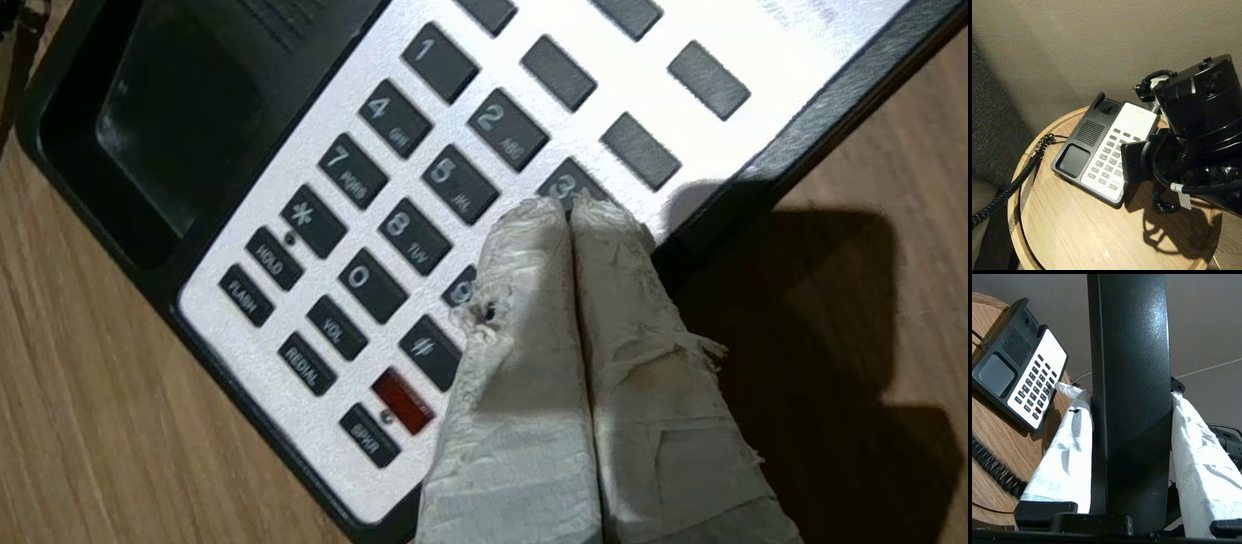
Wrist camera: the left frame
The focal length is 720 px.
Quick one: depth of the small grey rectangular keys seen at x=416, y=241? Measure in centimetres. Close to 15.7 centimetres.
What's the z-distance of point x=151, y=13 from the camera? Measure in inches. Approximately 7.3 inches.
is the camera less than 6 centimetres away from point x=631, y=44 no
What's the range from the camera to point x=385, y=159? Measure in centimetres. It's about 15.8 centimetres away.
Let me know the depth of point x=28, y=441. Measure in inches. Estimated at 9.6 inches.
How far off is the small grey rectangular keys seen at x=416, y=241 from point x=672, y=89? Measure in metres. Best guess: 0.062 metres.
